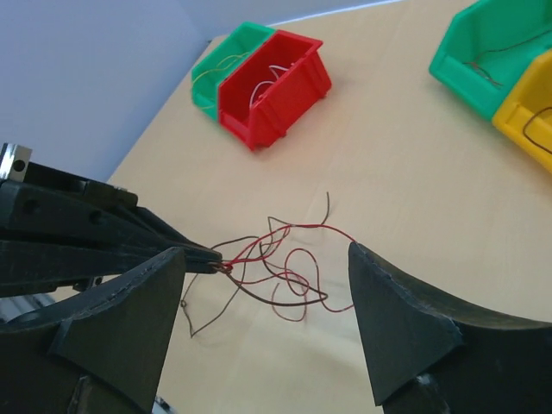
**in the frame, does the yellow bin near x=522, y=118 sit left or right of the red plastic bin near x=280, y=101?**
right

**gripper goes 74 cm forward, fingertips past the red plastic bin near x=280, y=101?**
Yes

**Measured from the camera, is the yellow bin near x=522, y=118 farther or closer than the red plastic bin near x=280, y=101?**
closer

